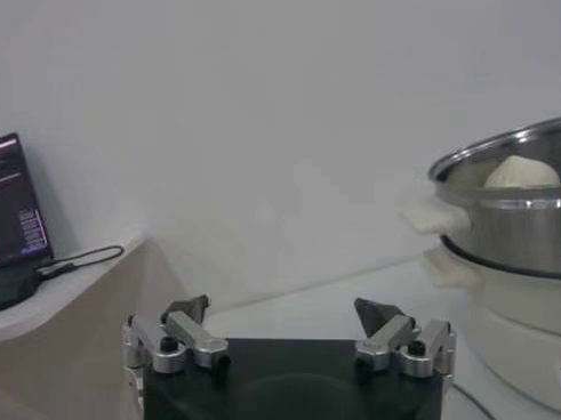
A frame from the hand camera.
[request] Does the camera see the surface at (322, 78) at a greater distance than the surface at (430, 258)? Yes or no?
[reply] yes
[request] Relative to the camera, is the surface at (459, 297) nearer than the steamer at pixel (551, 224)? Yes or no?
[reply] no
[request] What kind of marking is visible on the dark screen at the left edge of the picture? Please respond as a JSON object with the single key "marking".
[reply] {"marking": "lines of text"}
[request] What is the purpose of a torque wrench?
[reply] A torque wrench is used to tighten a fastener to a specified torque.
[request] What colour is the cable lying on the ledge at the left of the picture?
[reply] Black
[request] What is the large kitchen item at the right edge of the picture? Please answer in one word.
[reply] Steamer
